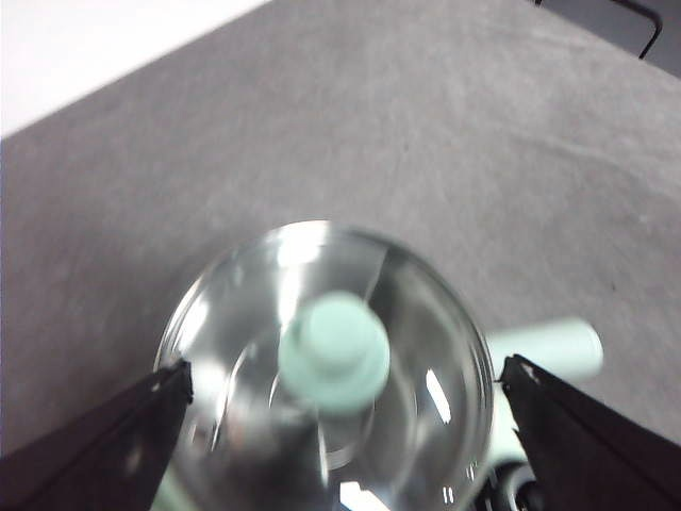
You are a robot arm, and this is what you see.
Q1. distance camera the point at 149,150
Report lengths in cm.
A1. 47.3 centimeters

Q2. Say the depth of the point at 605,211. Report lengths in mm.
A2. 500 millimeters

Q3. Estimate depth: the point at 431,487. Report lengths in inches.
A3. 8.5 inches

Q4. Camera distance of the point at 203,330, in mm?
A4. 238 millimeters

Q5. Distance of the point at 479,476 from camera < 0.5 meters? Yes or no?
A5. Yes

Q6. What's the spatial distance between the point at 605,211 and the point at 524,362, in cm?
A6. 45.3 centimeters

